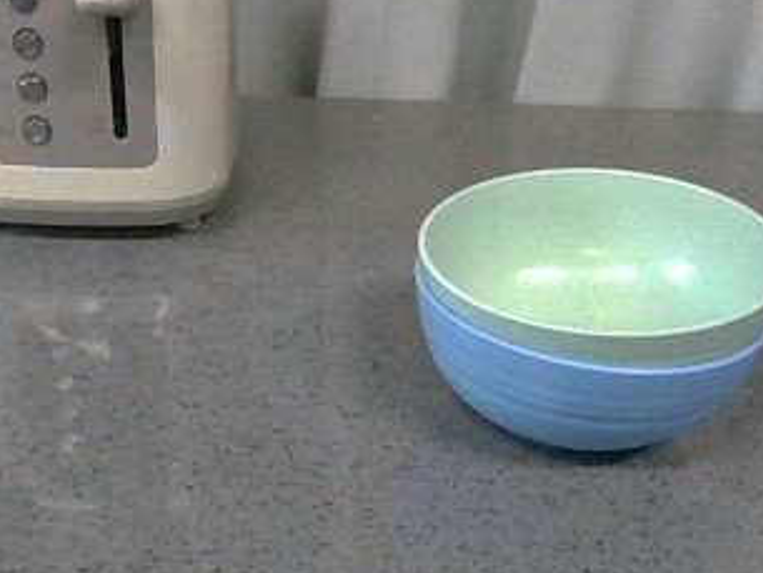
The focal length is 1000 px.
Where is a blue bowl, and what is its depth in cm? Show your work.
Location: (591, 394)
Edges: (429, 347), (730, 395)
Apparent size = √((730 − 429)² + (395 − 347)²) = 305 px
Real size ≈ 11.0 cm
Depth = focal length × real size ÷ apparent size = 1000 × 11.0 ÷ 305 = 36.1 cm
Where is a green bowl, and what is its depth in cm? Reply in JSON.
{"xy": [601, 263], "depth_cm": 44.2}
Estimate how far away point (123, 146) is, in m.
0.490
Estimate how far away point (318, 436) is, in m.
0.383
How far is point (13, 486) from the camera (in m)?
0.352
